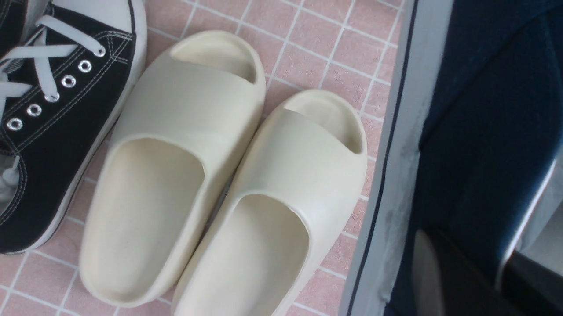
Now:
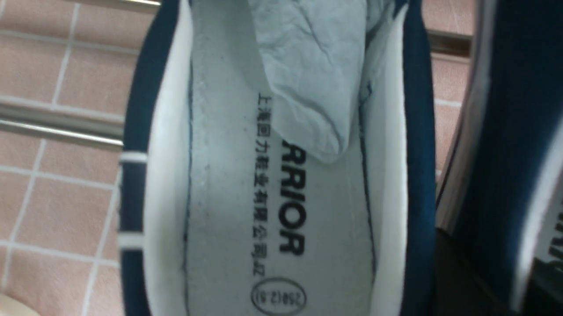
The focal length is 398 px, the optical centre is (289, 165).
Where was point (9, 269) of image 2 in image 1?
[237, 34]
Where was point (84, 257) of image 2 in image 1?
[279, 37]
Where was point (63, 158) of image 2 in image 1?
out of view
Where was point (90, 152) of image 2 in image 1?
out of view
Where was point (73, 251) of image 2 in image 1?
[274, 32]
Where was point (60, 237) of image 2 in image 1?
[268, 24]
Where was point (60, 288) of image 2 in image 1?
[264, 49]
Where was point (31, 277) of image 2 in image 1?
[249, 40]
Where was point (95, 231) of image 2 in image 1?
[287, 25]
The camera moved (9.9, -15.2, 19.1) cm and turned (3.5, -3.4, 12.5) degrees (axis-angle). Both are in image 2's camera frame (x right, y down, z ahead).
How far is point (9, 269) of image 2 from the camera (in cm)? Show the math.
Match in image 1: (237, 34)
Lens distortion: small
With the camera's turn undone = (237, 34) rotated by (-3.5, 3.4, -12.5) degrees = (238, 73)
Disparity in x = 238 - 9 = 229 px
Pixels from centre = 238 - 289 = -51 px
Depth = (focal length * move right - pixels from centre * move ahead) / disparity = (398 * 9.9 - (-51) * 19.1) / 229 = (3940.2 - (-974.1)) / 229 = 4914.3 / 229 = 21.5 cm
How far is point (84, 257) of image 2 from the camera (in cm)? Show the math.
Match in image 1: (279, 37)
Lens distortion: small
With the camera's turn undone = (279, 37) rotated by (-3.5, 3.4, -12.5) degrees = (278, 66)
Disparity in x = 278 - 84 = 194 px
Pixels from centre = 278 - 289 = -11 px
Depth = (focal length * move right - pixels from centre * move ahead) / disparity = (398 * 9.9 - (-11) * 19.1) / 194 = (3940.2 - (-210.1)) / 194 = 4150.3 / 194 = 21.4 cm
